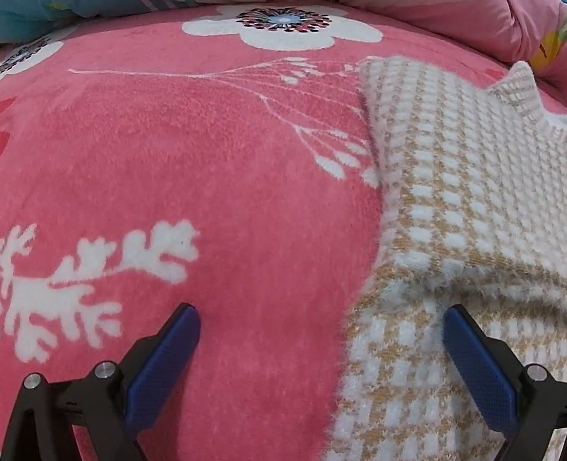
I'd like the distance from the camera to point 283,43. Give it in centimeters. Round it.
28 centimeters
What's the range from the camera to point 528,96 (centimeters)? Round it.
23 centimeters
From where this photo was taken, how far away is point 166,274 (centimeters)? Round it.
12 centimeters
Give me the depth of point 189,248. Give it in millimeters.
123 millimeters
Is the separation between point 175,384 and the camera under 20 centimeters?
yes
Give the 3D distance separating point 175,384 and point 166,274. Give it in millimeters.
46 millimeters
